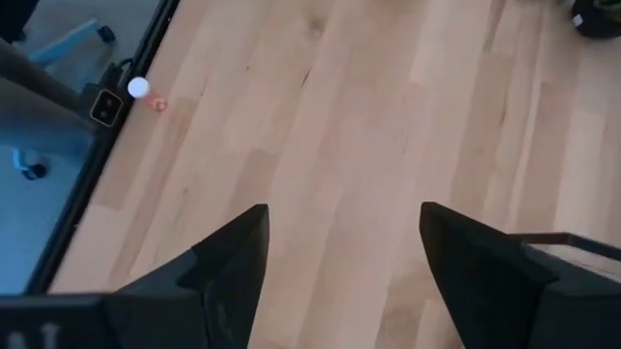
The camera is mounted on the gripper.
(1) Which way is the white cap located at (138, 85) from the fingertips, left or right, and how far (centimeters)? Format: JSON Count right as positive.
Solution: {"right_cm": -24.1}
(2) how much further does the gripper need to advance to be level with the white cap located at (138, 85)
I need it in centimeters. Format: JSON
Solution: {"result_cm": 34.3}
